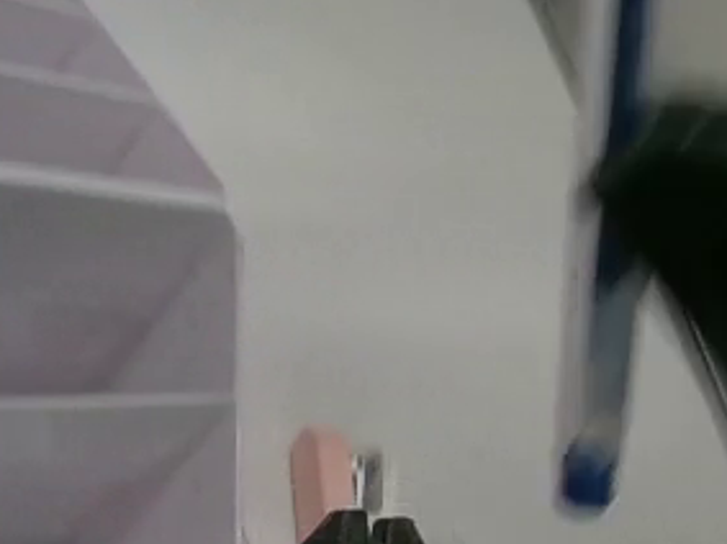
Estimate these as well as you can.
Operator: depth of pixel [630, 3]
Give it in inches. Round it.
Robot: The depth is 4 in.
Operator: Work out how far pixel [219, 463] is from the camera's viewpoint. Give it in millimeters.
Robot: 279 mm from the camera.
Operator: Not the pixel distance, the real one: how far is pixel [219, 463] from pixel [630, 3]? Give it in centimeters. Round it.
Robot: It's about 20 cm.
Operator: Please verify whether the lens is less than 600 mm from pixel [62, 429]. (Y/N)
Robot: Y
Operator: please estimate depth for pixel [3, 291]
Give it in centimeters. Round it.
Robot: 27 cm from the camera.
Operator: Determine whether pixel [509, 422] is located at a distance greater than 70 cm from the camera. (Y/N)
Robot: N
